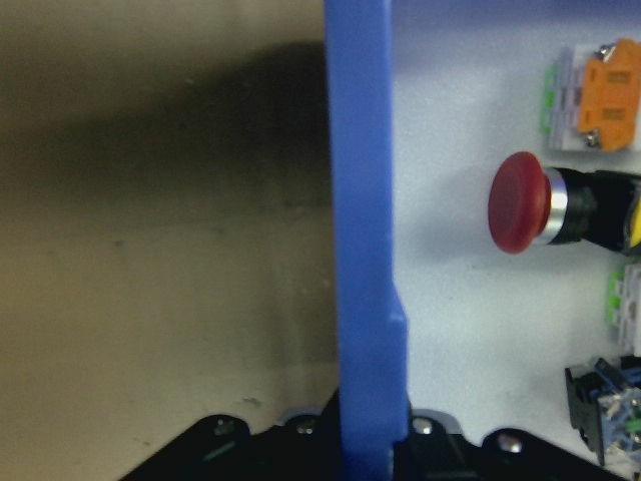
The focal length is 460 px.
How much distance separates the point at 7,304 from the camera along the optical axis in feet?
0.88

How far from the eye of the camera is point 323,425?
4.60 inches

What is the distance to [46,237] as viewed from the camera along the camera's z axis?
25.8 centimetres

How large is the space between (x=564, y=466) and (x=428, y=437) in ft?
0.10

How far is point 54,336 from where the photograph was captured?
275 mm

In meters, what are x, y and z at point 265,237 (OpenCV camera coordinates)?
(-0.033, -0.002, 0.263)

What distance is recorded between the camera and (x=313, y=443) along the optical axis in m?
0.11

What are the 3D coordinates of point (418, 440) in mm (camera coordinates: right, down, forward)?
(23, 48, 113)

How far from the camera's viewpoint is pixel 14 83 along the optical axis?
0.23m

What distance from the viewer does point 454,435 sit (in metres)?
0.11

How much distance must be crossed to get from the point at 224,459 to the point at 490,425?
0.717ft

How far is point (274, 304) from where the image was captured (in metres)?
0.28

